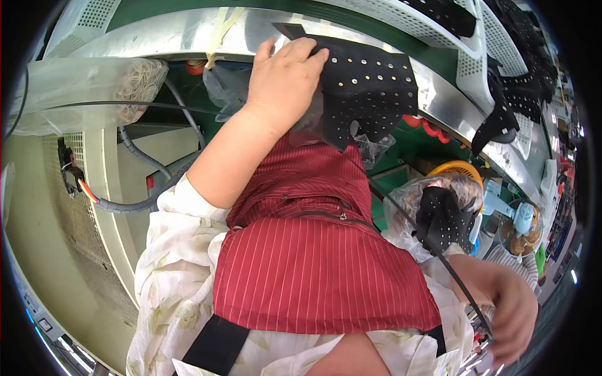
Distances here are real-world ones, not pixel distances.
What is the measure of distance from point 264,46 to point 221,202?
20.4 centimetres

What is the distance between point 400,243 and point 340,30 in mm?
531

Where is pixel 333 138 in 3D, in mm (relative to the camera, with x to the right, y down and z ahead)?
(89, -111, 430)

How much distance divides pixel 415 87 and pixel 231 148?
27.4 cm

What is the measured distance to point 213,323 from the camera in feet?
0.406

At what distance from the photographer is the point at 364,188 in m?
0.504

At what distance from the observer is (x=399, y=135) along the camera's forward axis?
0.993 m

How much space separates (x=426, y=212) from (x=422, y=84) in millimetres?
398

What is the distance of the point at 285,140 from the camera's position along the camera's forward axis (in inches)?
20.39

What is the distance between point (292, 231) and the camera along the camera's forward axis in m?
0.195

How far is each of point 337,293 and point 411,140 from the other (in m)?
1.072

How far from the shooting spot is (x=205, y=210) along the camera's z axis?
0.213 meters

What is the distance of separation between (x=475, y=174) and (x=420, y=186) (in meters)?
0.360

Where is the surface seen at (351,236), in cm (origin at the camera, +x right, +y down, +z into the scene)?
(6.5, 5.9, 21.3)

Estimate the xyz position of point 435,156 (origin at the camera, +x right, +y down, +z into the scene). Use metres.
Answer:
(0.825, -0.175, 0.909)

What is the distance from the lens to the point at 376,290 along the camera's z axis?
157 millimetres

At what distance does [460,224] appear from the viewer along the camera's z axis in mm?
393

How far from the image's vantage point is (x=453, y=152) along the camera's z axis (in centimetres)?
96.8
